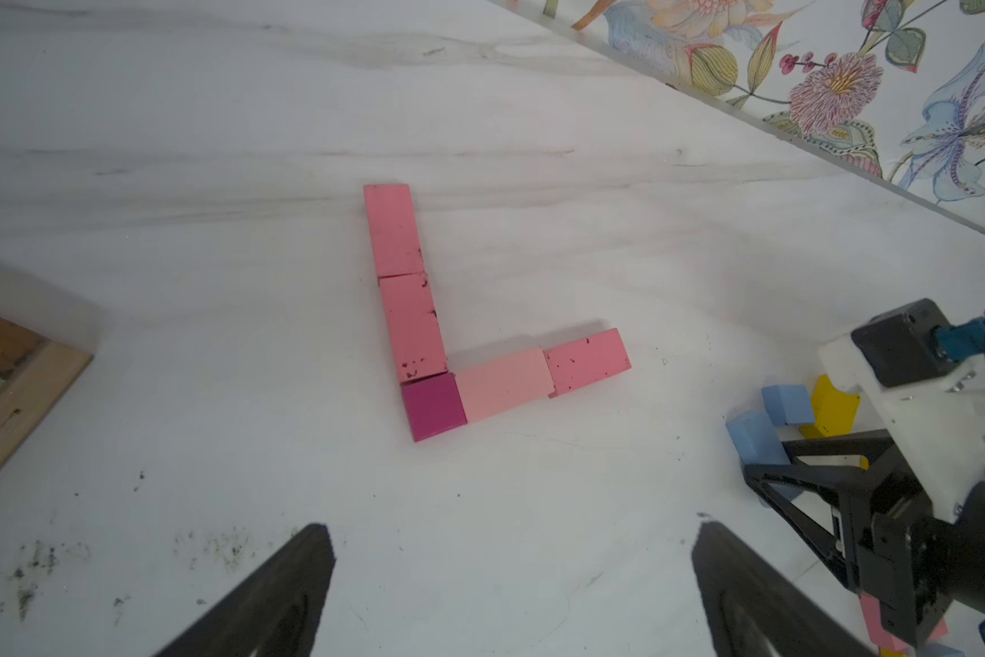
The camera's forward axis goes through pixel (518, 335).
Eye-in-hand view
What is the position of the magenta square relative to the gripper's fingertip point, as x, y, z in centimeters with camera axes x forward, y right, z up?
(12.0, -4.7, 1.5)
